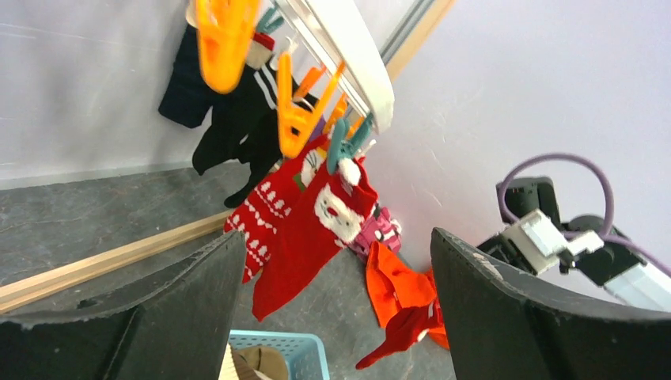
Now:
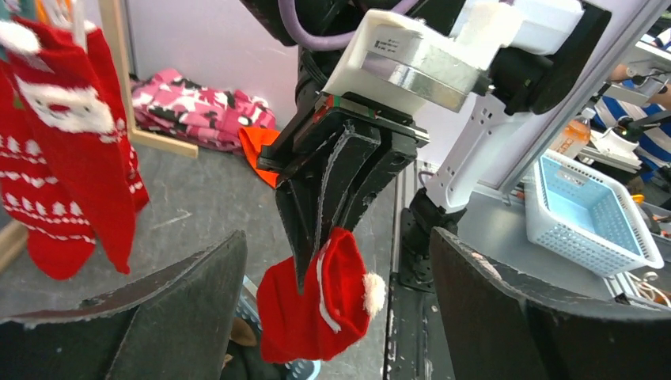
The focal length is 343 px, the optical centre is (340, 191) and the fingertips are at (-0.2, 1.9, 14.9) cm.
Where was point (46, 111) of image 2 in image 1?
[323, 208]
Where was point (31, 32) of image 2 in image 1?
[358, 173]
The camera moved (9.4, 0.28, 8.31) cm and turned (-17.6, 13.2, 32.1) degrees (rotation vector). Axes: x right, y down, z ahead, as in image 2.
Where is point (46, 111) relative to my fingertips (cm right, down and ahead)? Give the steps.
In image 1: (323, 208)
Lens distortion: small
Without the rotation = (323, 208) rotated by (17.6, -13.2, -32.1) degrees = (226, 134)
Parallax in x = 226 - 46 = 180 px
Pixels from centre = 226 - 340 = -114 px
Depth = (focal length * move right - pixels from centre * move ahead) / parallax = (343 * 9.4 - (-114) * 8.31) / 180 = (3224.2 - (-947.34)) / 180 = 4171.54 / 180 = 23.2 cm
Right of the camera ~ -20.2 cm
Down from the camera ~ -5.5 cm
Offset = (right, down, depth) - fingertips = (-20.2, -5.5, 23.2) - (-0.2, 1.9, 14.9) = (-20.0, -7.4, 8.3) cm
Between the fingers? no
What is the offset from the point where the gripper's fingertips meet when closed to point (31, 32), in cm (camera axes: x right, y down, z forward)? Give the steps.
In image 1: (358, 173)
Lens distortion: small
Without the rotation = (358, 173) rotated by (17.6, -13.2, -32.1) degrees = (236, 81)
Parallax in x = 236 - 31 = 205 px
Pixels from centre = 236 - 340 = -104 px
Depth = (focal length * move right - pixels from centre * move ahead) / parallax = (343 * 9.4 - (-104) * 8.31) / 205 = (3224.2 - (-864.24)) / 205 = 4088.44 / 205 = 19.9 cm
Right of the camera ~ -18.2 cm
Down from the camera ~ -9.3 cm
Offset = (right, down, depth) - fingertips = (-18.2, -9.3, 19.9) - (-0.2, 1.9, 14.9) = (-18.0, -11.2, 5.0) cm
Between the fingers? no
